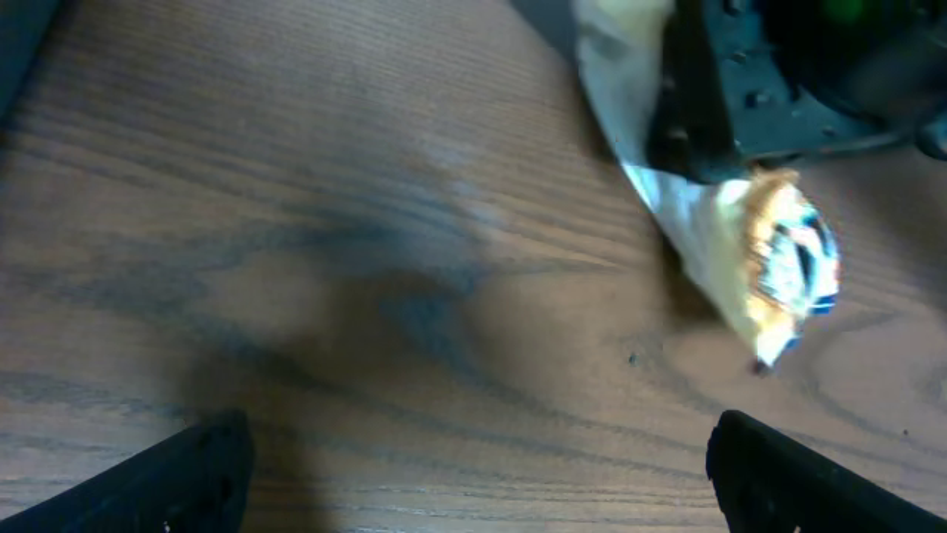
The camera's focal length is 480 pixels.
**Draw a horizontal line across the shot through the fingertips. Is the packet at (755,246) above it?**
yes

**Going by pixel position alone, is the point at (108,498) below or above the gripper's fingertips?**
below

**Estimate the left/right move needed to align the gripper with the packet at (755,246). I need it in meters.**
0.12 right

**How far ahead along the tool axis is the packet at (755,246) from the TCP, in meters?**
0.12

